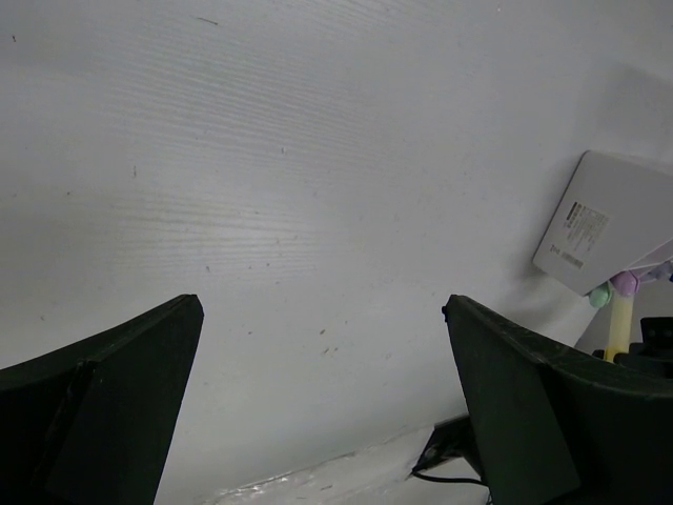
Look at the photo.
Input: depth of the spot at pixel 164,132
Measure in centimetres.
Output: ~22.0 centimetres
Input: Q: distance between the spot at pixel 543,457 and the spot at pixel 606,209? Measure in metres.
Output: ~0.422 metres
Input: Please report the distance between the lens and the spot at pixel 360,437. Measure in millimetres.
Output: ~505 millimetres
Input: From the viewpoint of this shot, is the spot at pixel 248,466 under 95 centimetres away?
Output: yes
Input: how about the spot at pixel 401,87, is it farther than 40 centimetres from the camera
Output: no
